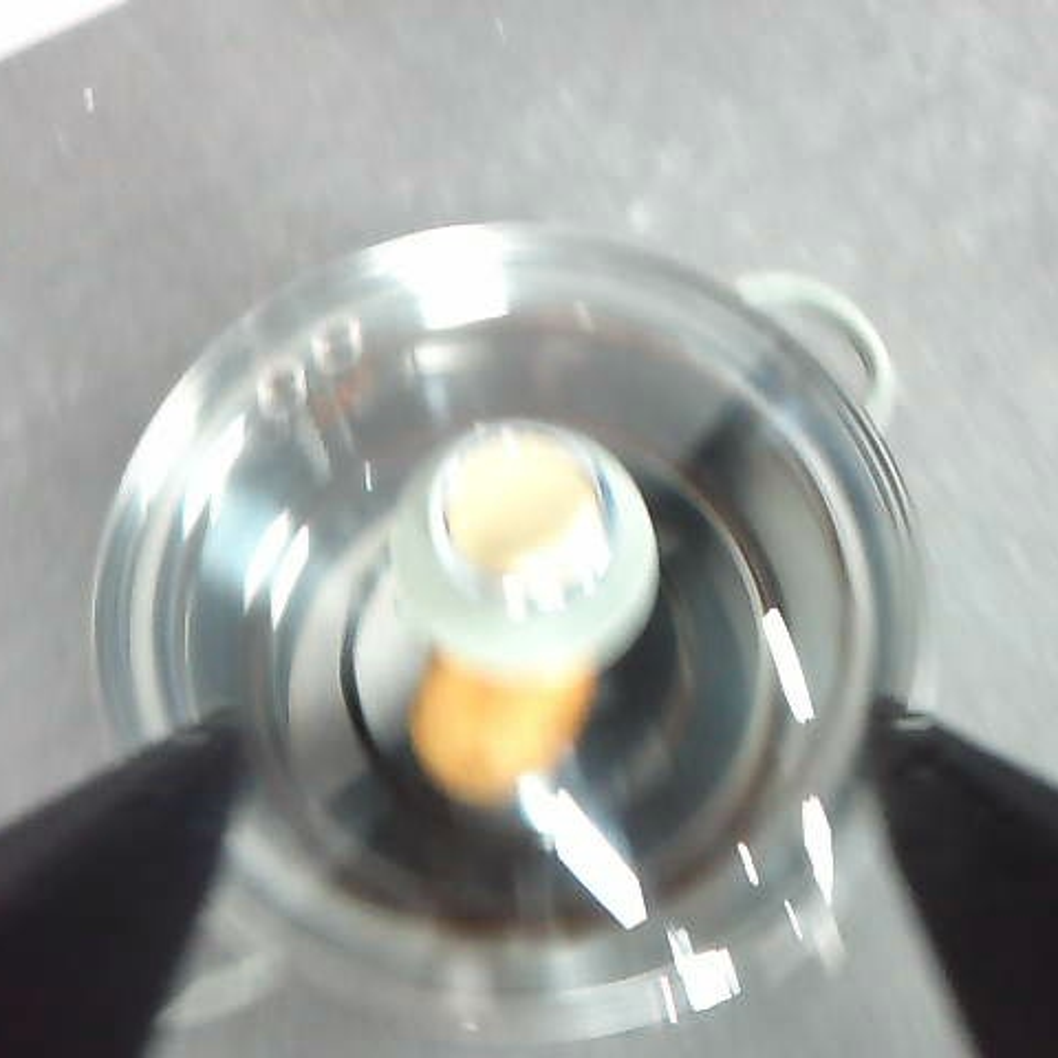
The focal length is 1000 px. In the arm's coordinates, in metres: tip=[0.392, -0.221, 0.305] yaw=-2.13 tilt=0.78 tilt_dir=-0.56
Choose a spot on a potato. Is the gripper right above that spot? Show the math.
Potato: pixel (501, 728)
Spot straight below the gripper: (555, 900)
Error right in the image ≈ -0.016 m
Error up in the image ≈ 0.038 m
Image right, in the arm's axes = (cos(yaw), sin(yaw)) = (cos(-2.13), sin(-2.13)) = (-0.531, -0.848)
Image up, in the arm's axes = (-sin(yaw), cos(yaw)) = (0.848, -0.531)
Move = error right × image right + error up × image up = -0.016 × (-0.531, -0.848) + 0.038 × (0.848, -0.531) = (0.041, -0.007) m
Target = tip + move = (0.392, -0.221) + (0.041, -0.007) = (0.433, -0.228) m
Distance to move = √(0.041² + (-0.007)²) = 0.042 m
Lined up (within 0.02 m)? 0.042 ≥ 0.02, so no
